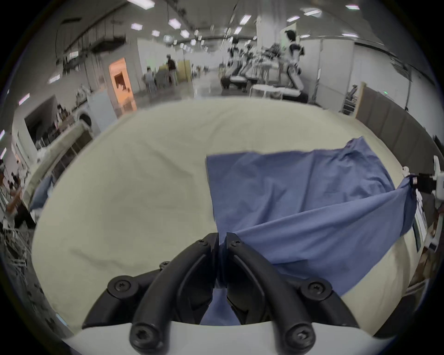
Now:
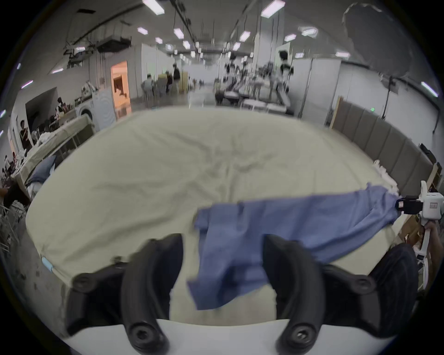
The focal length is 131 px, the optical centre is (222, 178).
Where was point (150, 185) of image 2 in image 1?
[121, 268]
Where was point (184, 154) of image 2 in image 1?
[160, 207]
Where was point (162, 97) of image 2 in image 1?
[165, 87]
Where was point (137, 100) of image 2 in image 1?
[140, 94]
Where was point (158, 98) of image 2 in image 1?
[162, 89]
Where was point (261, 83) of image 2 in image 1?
[269, 65]
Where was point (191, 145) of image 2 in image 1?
[173, 182]
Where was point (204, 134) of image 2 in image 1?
[195, 156]
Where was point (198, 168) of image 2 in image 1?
[178, 245]
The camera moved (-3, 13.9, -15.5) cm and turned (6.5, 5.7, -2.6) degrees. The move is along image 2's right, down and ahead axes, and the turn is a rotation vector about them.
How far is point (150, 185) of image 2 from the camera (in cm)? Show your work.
In image 1: (121, 268)
Lens distortion: too large to triangulate
Estimated depth ≈ 25.9 cm
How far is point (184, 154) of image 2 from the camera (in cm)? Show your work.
In image 1: (160, 207)
Lens distortion: too large to triangulate
Estimated depth ≈ 35.6 cm
